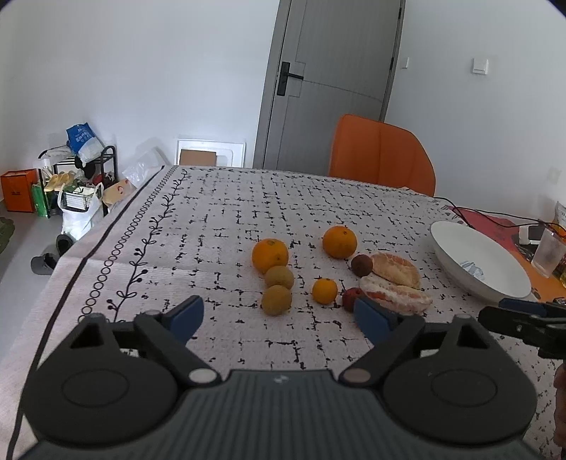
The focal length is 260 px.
Q: For this photo, is the point at (171, 143) or the point at (225, 315) closer to the camera? Answer in JSON.
A: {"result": "point at (225, 315)"}
Q: Estimate the camera's range to the point at (325, 265). In m, please. Answer in JSON.
A: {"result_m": 0.30}
Q: please estimate depth for the point at (382, 98)
In m, please. Answer in JSON.
A: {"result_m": 1.61}
Q: Need depth of the point at (208, 164) from the camera. In m, please. Answer in JSON.
A: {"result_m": 1.64}
Q: How far does the camera sit from the point at (217, 229), in m? Answer in JSON.
A: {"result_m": 0.32}
